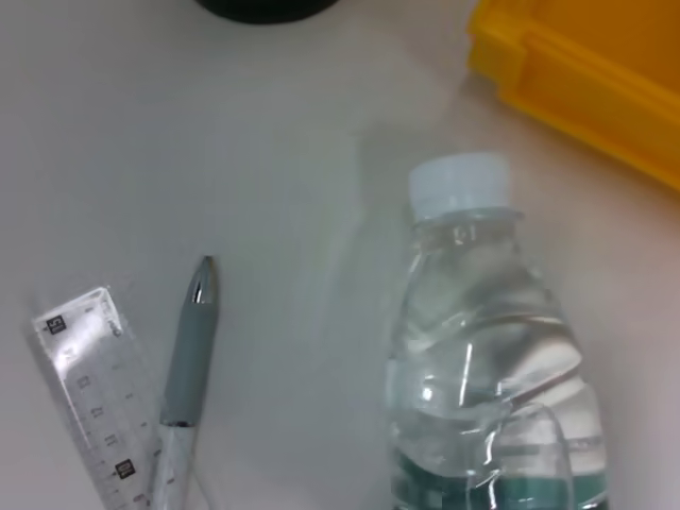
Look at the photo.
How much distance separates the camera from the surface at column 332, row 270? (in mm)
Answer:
Estimated at 217 millimetres.
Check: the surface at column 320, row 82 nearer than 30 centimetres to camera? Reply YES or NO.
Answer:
YES
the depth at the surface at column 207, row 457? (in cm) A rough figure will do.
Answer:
I'd estimate 21 centimetres.
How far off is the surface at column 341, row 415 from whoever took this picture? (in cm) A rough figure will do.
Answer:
The surface at column 341, row 415 sits about 21 centimetres away.
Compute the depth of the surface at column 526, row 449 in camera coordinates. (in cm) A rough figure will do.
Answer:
About 16 centimetres from the camera.
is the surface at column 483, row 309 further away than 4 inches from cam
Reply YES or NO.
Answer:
YES
